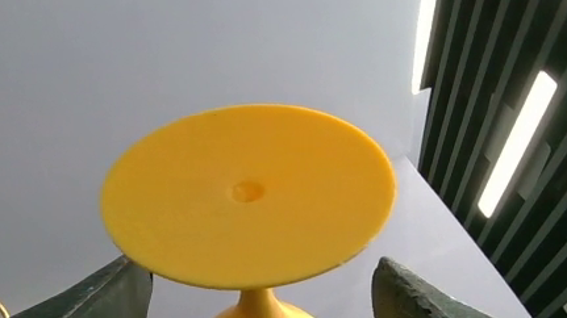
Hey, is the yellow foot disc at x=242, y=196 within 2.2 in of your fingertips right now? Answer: Yes
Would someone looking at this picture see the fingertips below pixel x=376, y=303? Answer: No
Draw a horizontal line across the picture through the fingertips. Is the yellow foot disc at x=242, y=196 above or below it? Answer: Above
